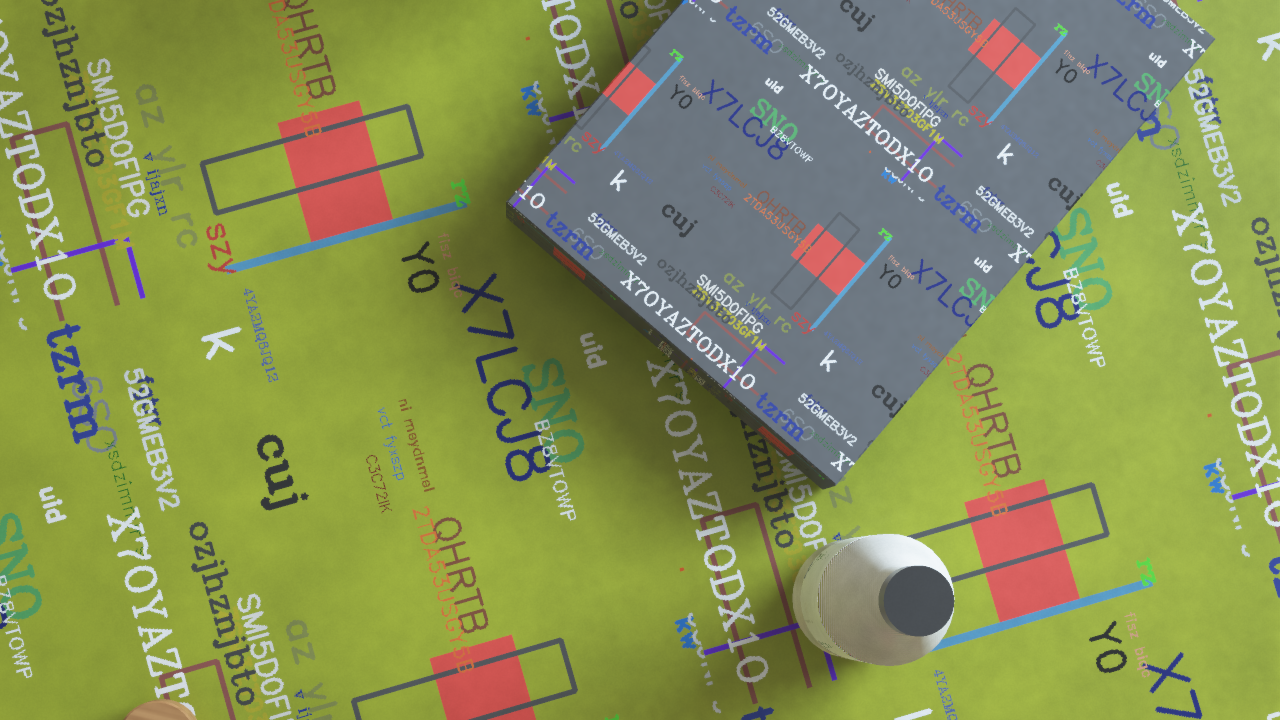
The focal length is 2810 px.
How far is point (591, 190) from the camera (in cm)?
136.9
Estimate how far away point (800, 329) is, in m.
1.369
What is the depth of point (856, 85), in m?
1.380
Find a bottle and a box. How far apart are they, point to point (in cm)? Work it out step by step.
Bottle: at (874, 599), depth ≈ 121.7 cm
Box: at (841, 187), depth ≈ 137.5 cm
Offset in the image plane ≈ 18.8 cm
Depth offset = 137.5 − 121.7 = 15.8 cm
Straight-line distance = √(offset in the image plane² + depth offset²) = √(18.8² + 15.8²) = 24.6 cm
